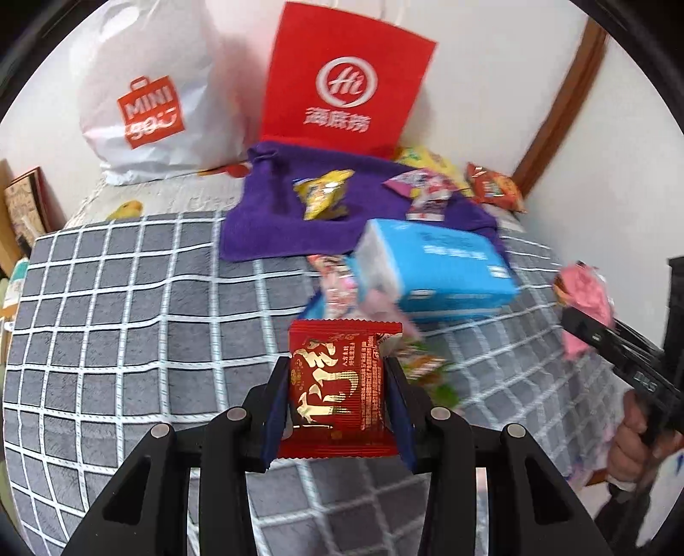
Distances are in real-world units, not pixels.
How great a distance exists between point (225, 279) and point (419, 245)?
0.17m

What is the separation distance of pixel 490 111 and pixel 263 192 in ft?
1.88

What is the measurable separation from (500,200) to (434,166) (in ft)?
0.74

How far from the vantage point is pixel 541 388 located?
22.1 centimetres

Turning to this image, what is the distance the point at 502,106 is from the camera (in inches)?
16.06

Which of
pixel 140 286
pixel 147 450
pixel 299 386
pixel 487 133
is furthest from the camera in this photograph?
pixel 487 133

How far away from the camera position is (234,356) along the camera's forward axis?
0.598 ft

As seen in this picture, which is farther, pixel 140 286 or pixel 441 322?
pixel 441 322

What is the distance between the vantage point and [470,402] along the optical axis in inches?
7.93

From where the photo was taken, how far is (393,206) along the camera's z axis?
36.2 centimetres

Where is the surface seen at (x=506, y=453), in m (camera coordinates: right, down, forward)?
(0.050, 0.046, 0.055)

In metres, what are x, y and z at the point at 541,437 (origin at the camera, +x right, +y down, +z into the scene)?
(0.223, 0.153, 0.190)

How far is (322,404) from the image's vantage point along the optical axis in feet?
0.32

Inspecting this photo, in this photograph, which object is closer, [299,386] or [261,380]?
[299,386]

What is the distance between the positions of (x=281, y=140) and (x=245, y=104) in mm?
120

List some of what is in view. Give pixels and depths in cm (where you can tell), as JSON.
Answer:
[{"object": "red snack packet", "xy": [338, 385], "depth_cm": 10.0}, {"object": "purple towel", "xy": [274, 227], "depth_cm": 22.8}, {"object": "crinkly white plastic bag", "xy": [158, 94]}, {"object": "blue tissue pack", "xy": [436, 274], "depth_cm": 20.7}, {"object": "grey plush white-grid blanket", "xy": [128, 325], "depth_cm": 16.6}, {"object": "yellow packet", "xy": [323, 199], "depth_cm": 24.6}]

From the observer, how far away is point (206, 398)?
157 millimetres

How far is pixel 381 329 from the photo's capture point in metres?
0.12
